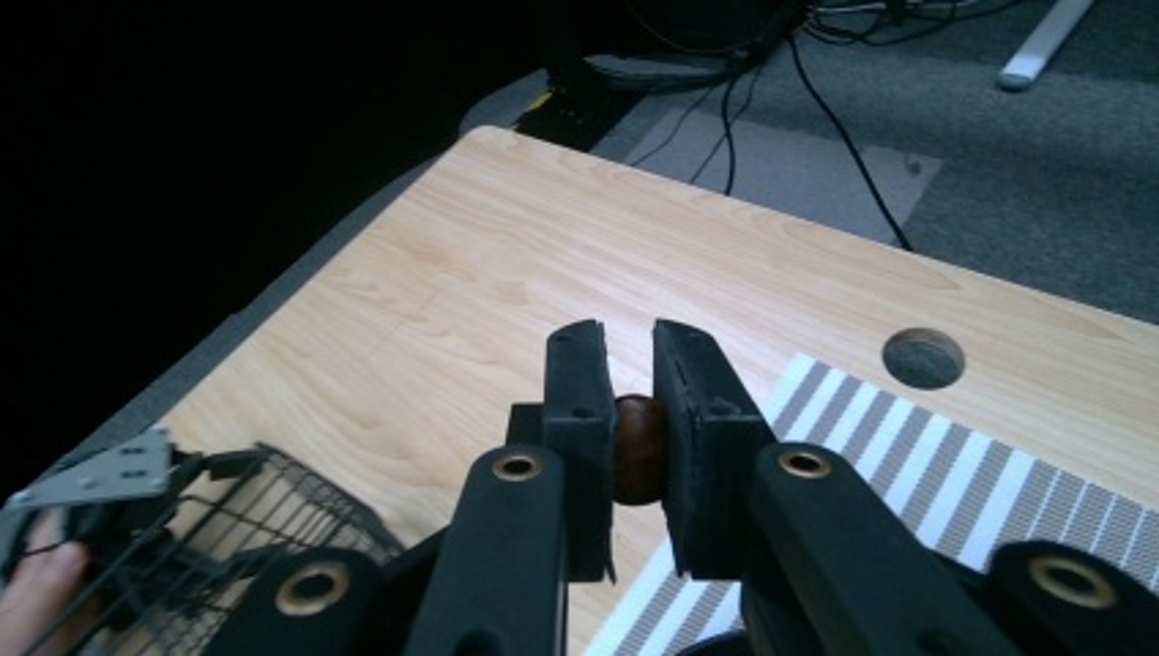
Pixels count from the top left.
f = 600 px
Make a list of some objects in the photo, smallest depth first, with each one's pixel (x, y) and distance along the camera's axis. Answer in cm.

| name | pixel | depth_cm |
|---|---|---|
| white striped paper sheet | [963, 493] | 34.6 |
| black wire basket | [168, 572] | 39.9 |

